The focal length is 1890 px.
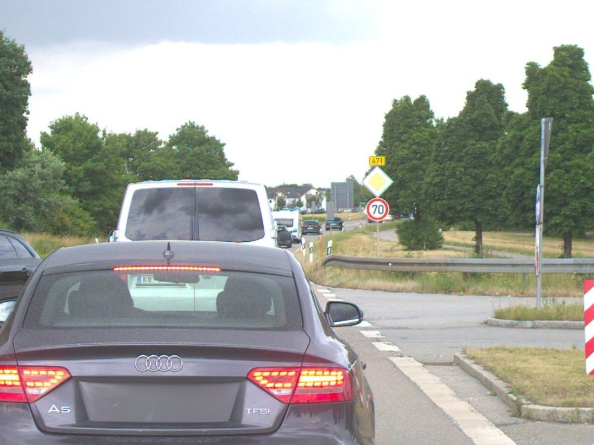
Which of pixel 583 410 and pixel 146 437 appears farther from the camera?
pixel 583 410

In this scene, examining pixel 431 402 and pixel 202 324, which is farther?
pixel 431 402

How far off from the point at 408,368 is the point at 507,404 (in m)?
4.19

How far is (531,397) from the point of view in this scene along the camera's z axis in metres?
14.5

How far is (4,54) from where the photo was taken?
245ft

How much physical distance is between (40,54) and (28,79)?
1407 mm

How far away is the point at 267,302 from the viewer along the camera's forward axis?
7.88 meters

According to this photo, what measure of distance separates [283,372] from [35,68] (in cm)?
6913

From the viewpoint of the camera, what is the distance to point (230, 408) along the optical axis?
24.3 ft

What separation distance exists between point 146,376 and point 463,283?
113ft

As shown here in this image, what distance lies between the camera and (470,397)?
16.2m

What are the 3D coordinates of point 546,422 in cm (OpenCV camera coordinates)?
(187, 149, 1420)

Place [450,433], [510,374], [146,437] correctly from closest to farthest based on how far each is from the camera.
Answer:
1. [146,437]
2. [450,433]
3. [510,374]

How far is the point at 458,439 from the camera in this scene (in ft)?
42.9

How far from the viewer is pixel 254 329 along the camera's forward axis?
7.88 meters

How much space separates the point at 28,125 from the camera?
74.8 meters

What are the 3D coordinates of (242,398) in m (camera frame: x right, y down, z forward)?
(-0.21, 0.68, 7.36)

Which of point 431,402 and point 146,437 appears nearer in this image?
point 146,437

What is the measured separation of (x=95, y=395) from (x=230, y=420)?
21.2 inches

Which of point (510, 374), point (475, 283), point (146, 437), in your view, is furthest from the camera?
point (475, 283)

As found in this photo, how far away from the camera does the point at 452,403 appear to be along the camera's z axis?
15.6 m

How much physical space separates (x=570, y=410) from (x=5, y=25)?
63675mm

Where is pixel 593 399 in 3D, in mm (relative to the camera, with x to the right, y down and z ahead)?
(2264, 1342, 14455)
